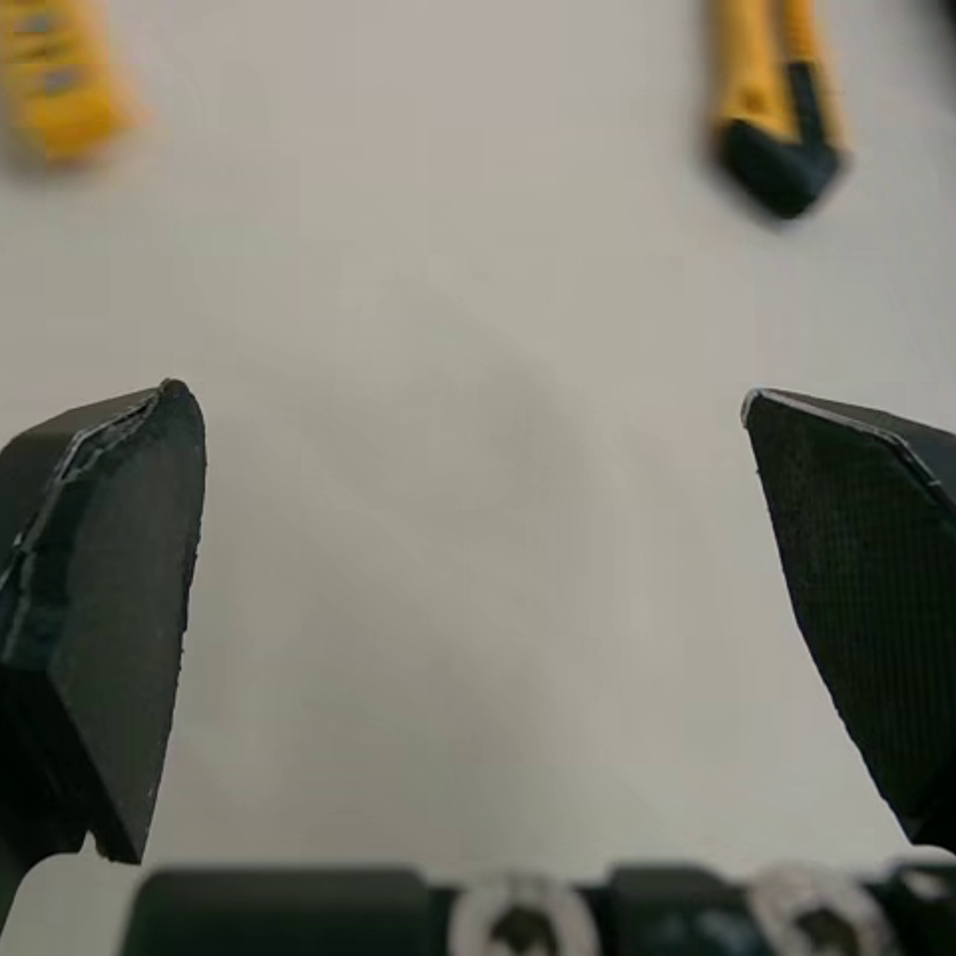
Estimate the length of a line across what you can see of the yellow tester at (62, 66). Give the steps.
Actual span ≈ 2.1 cm
Edge pixels: (2, 91), (105, 49)
Apparent span = √((105 − 2)² + (91 − 49)²) = 111 px
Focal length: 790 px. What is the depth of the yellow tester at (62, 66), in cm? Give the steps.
Depth = focal length × actual span / apparent span = 790 × 2.1 / 111 = 14.9 cm
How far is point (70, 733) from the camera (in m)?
0.057
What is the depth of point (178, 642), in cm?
8.0
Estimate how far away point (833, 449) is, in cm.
7.8
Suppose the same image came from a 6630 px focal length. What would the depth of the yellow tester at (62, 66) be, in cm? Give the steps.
Depth = focal length × actual span / apparent span = 6630 × 2.1 / 111 = 125.4 cm
